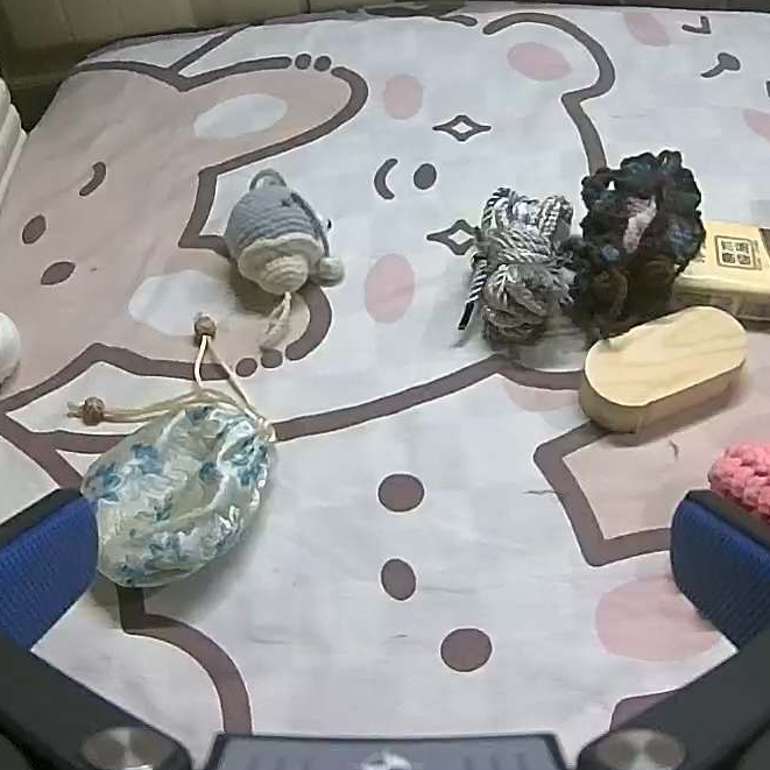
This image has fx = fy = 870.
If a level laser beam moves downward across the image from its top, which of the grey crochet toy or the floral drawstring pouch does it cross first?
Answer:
the grey crochet toy
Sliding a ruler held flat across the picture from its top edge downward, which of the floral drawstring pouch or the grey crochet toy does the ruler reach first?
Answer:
the grey crochet toy
